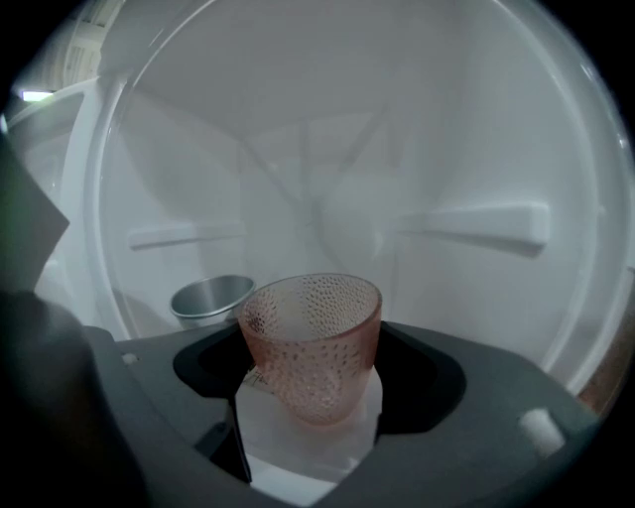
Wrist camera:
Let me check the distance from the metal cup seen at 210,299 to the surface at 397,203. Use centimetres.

21.6 centimetres

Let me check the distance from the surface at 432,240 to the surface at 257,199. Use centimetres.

22.1 centimetres

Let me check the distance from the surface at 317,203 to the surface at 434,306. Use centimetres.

19.0 centimetres

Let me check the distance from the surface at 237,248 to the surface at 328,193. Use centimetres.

14.0 centimetres

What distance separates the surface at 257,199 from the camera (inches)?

7.5 inches

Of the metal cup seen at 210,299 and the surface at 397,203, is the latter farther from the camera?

yes

